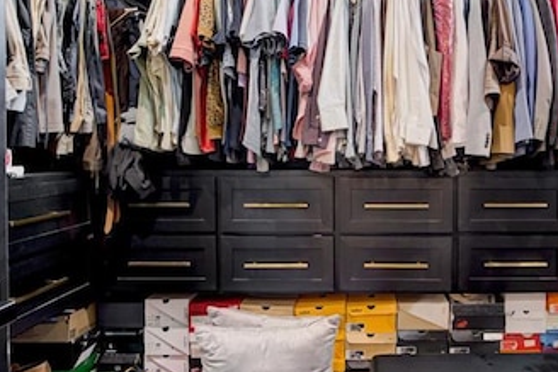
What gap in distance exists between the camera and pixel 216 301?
2.36 meters

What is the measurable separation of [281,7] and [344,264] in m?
1.08

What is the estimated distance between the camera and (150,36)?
80.6 inches

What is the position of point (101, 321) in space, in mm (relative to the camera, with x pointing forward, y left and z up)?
(2439, 748, -582)

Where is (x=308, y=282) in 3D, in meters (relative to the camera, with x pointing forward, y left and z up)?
(2.19, -0.14, -0.40)

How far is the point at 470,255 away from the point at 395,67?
0.85m

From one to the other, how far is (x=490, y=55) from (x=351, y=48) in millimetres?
535

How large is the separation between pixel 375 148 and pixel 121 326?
4.51ft

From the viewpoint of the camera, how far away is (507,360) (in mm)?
1486

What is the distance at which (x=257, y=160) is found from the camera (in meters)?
2.11

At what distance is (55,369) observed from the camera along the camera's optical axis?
229cm

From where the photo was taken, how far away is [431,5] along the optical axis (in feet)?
6.24

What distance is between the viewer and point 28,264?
187 cm

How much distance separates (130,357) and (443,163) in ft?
5.26

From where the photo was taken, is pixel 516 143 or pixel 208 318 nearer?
pixel 516 143

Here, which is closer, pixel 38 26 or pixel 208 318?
pixel 38 26

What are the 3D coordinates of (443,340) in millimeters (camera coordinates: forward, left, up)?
(2158, -712, -662)

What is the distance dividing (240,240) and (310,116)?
62cm

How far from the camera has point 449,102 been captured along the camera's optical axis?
1.86 m

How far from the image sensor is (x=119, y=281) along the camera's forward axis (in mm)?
2347
